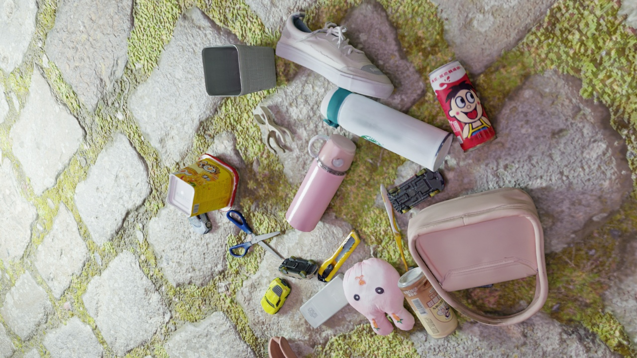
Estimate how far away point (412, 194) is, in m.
0.761
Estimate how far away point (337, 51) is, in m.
0.721
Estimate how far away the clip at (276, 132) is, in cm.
90.2
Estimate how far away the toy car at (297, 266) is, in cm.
95.9
